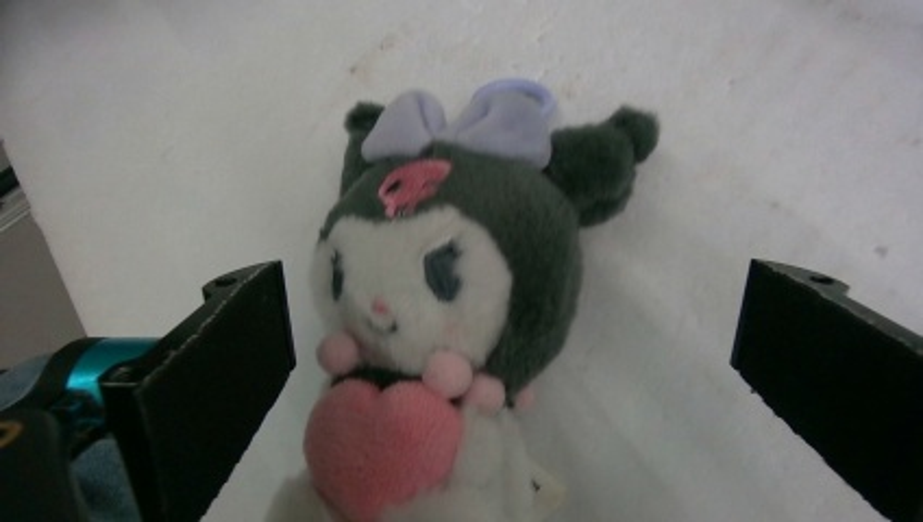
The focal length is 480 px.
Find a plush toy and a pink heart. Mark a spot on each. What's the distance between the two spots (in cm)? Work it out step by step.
Plush toy: pixel (447, 268), depth ≈ 9.2 cm
Pink heart: pixel (382, 436), depth ≈ 7.8 cm
Difference across the image ≈ 3.0 cm
Depth difference = 9.2 − 7.8 = 1.4 cm
Distance = √(difference across the image² + depth difference²) = √(3.0² + 1.4²) = 3.3 cm
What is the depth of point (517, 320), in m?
0.092
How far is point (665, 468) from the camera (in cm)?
11.7
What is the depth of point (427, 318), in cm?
9.2
